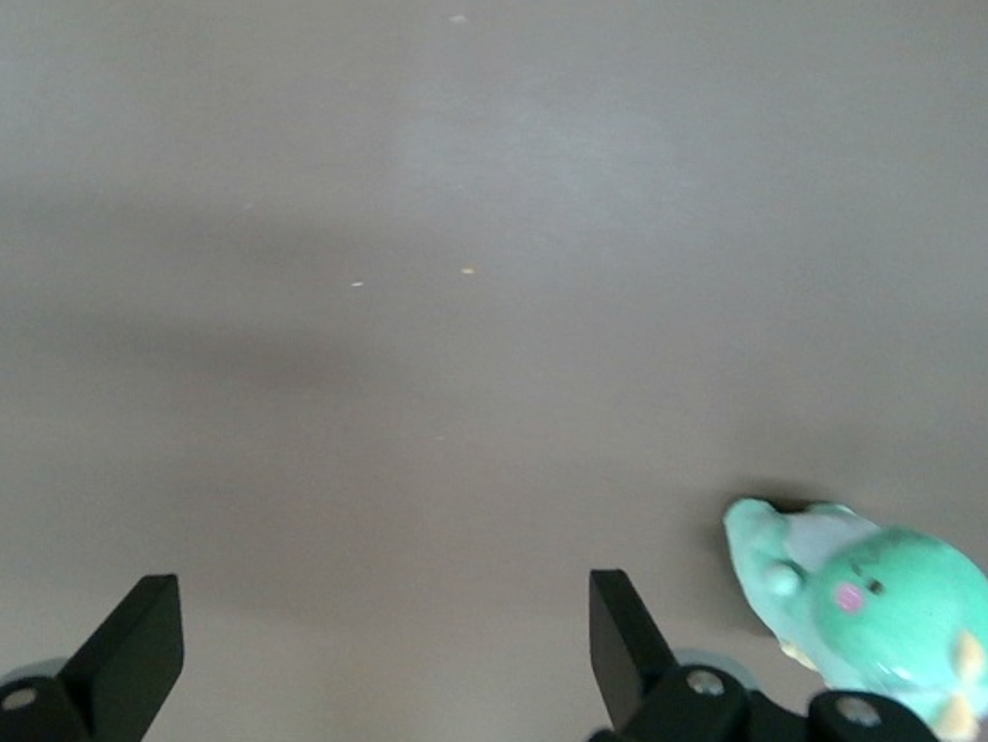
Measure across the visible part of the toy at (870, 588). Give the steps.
Physical size ≈ 11.0 cm
Edge pixels: (827, 682), (898, 529)
Size in pixels = √((898 − 827)² + (682 − 529)²) = 169 px
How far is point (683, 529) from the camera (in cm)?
56.5
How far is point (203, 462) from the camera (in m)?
0.55
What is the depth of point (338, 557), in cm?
56.8
